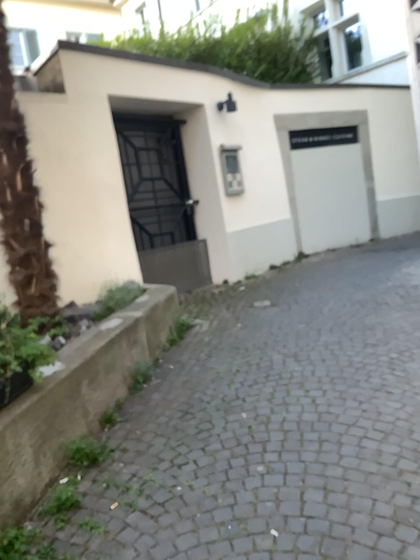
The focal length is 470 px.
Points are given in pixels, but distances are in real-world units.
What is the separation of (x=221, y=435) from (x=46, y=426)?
83cm

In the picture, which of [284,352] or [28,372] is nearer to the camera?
[28,372]

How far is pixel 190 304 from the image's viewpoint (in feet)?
16.0

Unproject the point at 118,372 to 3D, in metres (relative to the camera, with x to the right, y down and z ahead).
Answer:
(-0.56, 0.61, 2.93)

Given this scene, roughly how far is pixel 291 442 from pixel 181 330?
1.87 meters

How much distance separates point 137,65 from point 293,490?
4229 millimetres

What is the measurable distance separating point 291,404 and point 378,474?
699 mm

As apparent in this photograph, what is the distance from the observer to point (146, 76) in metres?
4.82

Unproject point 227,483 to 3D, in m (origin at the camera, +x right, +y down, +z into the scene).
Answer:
(0.08, 0.87, 1.97)

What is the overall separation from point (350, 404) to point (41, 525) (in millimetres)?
1558

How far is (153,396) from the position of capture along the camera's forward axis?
292 centimetres

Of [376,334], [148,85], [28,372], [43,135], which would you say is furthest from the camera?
[148,85]

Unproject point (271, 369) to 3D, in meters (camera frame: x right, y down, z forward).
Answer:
(0.40, 0.62, 3.08)

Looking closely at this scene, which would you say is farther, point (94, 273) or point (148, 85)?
point (148, 85)

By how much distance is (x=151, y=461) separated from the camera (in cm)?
220

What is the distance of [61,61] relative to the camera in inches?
165

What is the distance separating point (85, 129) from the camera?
4.28 metres

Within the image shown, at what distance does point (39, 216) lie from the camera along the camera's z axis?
3211 millimetres

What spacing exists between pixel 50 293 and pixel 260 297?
2301 millimetres

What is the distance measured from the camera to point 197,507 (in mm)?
1850

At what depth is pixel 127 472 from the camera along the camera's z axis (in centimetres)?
214

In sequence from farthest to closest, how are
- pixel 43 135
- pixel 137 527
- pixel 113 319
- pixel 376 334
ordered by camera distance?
pixel 43 135, pixel 376 334, pixel 113 319, pixel 137 527

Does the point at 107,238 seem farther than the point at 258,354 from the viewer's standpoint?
Yes
